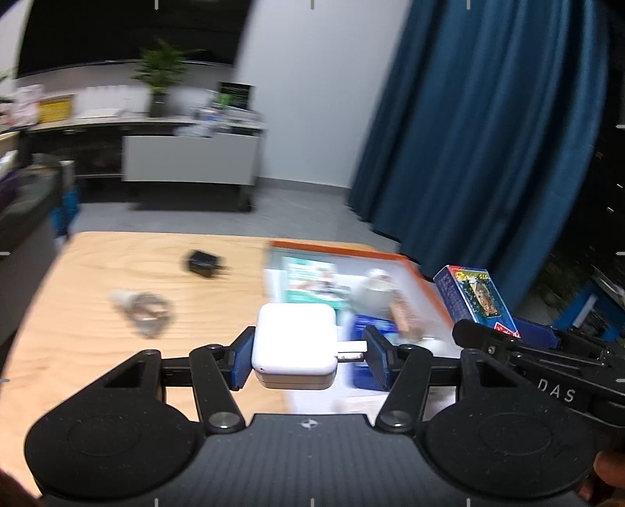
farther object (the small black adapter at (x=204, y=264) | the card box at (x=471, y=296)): the small black adapter
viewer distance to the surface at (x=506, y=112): 0.897m
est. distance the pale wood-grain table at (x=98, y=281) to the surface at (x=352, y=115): 1.793m
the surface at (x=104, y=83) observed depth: 1.041m
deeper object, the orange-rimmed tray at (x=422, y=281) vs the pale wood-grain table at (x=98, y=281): the orange-rimmed tray
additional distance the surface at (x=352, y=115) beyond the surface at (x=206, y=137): 0.581m
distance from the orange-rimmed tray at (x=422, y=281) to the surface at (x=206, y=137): 1.101m
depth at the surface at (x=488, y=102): 0.965m
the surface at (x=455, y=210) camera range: 1.195m
